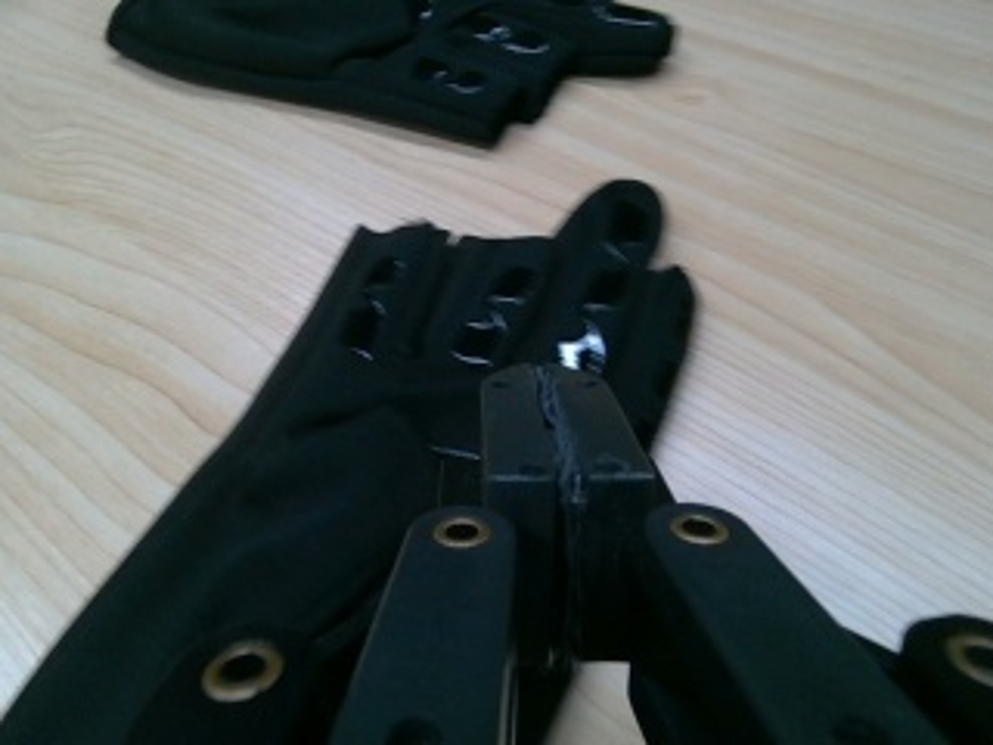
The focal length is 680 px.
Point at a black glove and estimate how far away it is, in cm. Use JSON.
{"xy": [451, 69], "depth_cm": 23.3}
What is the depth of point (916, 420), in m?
0.163
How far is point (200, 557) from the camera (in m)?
0.148
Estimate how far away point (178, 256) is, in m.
0.213
